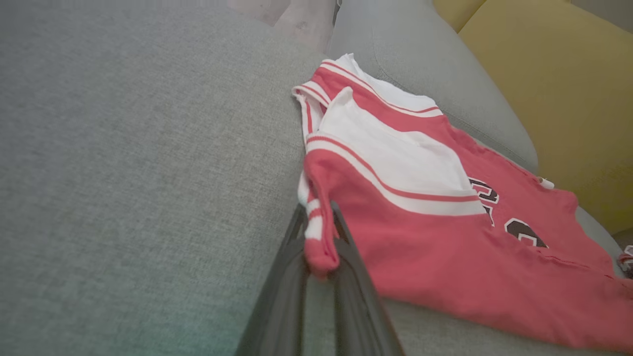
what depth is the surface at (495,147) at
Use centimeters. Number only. 54.1
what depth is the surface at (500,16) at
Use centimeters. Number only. 101.6
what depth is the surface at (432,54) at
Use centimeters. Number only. 57.6
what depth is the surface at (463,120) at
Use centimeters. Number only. 51.0
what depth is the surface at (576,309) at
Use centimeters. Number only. 17.8
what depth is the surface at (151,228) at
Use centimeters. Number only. 10.3
